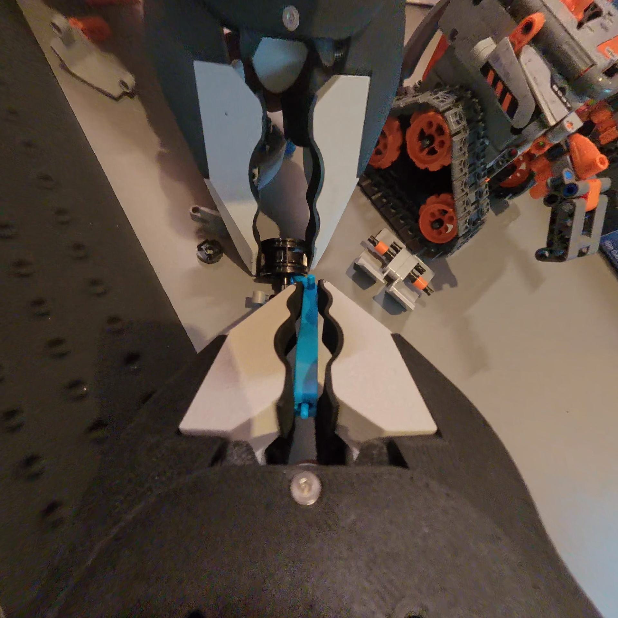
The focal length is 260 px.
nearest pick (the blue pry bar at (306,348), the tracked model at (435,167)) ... the blue pry bar
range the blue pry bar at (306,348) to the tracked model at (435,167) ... 16.2cm
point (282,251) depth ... 15.2cm
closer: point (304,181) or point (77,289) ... point (77,289)
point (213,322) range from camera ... 16.0cm
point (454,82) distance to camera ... 16.3cm
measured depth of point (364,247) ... 20.3cm
